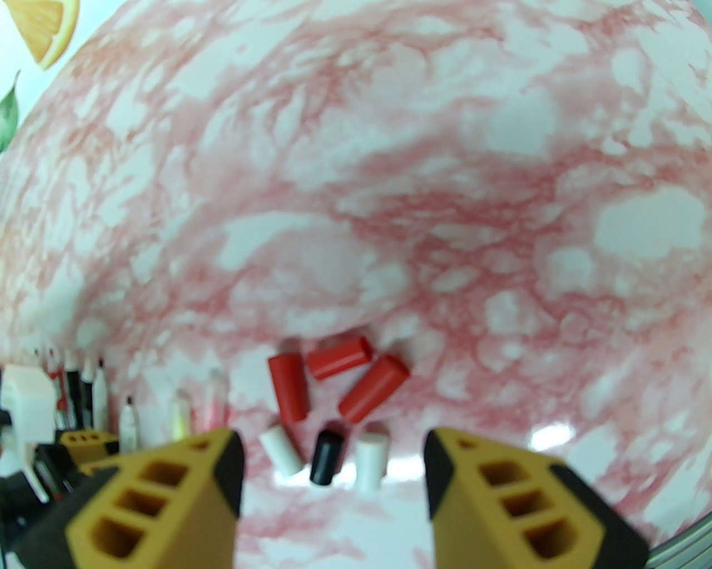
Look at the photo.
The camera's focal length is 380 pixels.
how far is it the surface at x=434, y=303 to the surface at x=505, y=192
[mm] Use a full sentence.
The distance from the surface at x=434, y=303 to the surface at x=505, y=192 is 66 millimetres.
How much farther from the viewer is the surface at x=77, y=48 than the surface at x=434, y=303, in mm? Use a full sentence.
The surface at x=77, y=48 is more remote from the camera than the surface at x=434, y=303 by 208 millimetres.
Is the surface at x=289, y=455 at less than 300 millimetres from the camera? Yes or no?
yes
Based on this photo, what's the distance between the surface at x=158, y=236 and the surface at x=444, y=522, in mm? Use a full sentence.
The surface at x=158, y=236 and the surface at x=444, y=522 sit about 253 millimetres from each other.
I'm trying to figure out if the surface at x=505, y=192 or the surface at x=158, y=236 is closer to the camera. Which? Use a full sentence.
The surface at x=505, y=192 and the surface at x=158, y=236 differ in depth, and the closer of them is the surface at x=505, y=192.
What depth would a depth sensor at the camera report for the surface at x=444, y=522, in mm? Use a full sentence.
The surface at x=444, y=522 sits 68 millimetres from the camera.
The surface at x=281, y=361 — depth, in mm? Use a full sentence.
The surface at x=281, y=361 appears at a camera distance of 191 millimetres.
